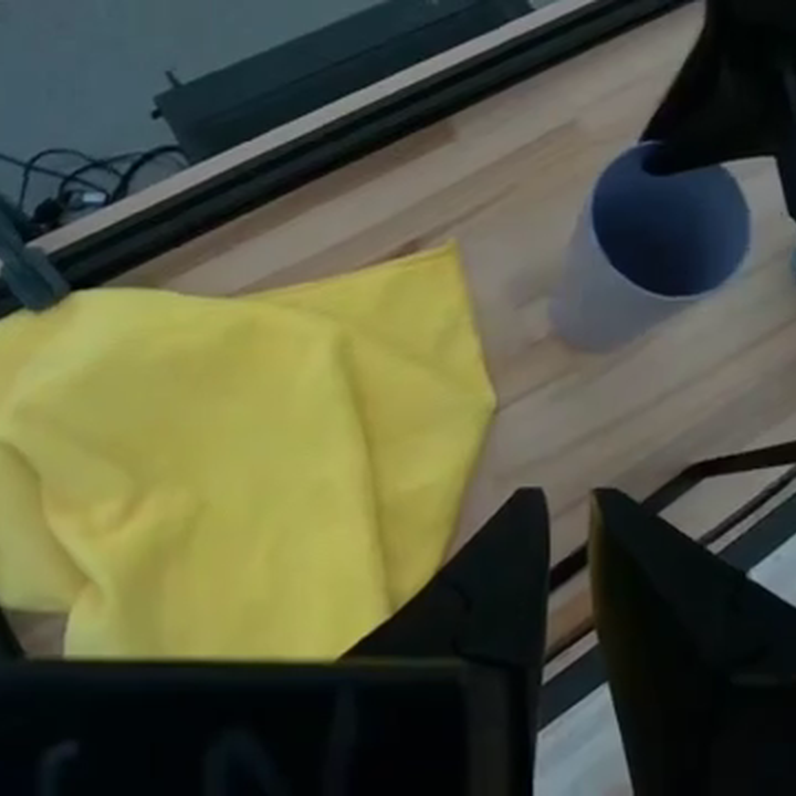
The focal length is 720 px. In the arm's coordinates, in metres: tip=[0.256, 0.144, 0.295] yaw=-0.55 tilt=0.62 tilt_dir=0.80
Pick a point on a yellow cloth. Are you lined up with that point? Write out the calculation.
Yellow cloth: pixel (193, 454)
Going straight down, the gripper lands at: (442, 574)
Error right in the image ≈ -0.137 m
Error up in the image ≈ 0.063 m
Image right, in the arm's axes = (cos(yaw), sin(yaw)) = (cos(-0.55), sin(-0.55)) = (0.853, -0.523)
Image up, in the arm's axes = (-sin(yaw), cos(yaw)) = (0.523, 0.853)
Move = error right × image right + error up × image up = -0.137 × (0.853, -0.523) + 0.063 × (0.523, 0.853) = (-0.084, 0.125) m
New position = tip + move = (0.256, 0.144) + (-0.084, 0.125) = (0.172, 0.269) m
Distance to move = √((-0.084)² + 0.125²) = 0.151 m
Lined up (within 0.02 m)? 0.151 ≥ 0.02, so no
